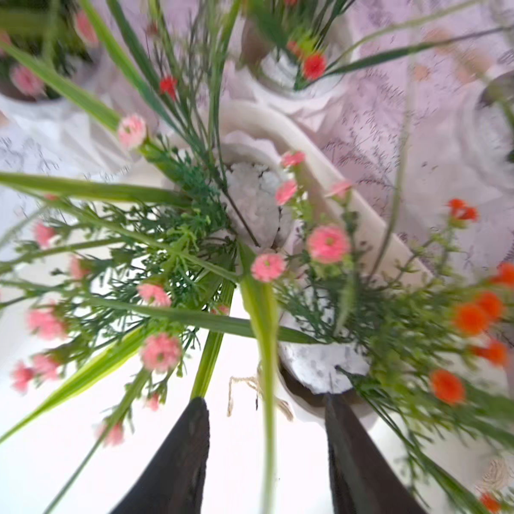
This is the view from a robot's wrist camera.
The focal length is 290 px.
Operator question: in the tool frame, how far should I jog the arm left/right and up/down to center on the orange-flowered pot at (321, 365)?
Go 0.031 m right and 0.038 m down.

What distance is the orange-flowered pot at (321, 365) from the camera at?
It's about 0.163 m away.

